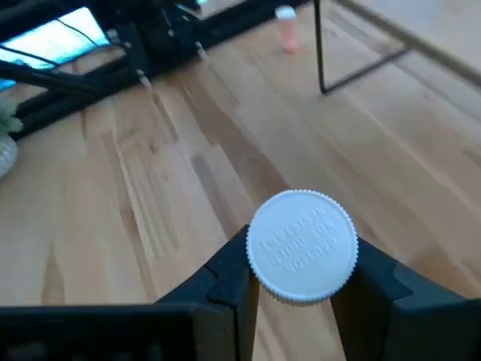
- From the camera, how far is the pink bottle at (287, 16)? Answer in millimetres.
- 469 millimetres.
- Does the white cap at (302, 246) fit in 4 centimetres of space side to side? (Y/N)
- Y.
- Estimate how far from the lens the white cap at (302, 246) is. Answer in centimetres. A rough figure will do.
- 8 centimetres.
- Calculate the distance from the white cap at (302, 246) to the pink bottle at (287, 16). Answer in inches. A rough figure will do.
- 18 inches.
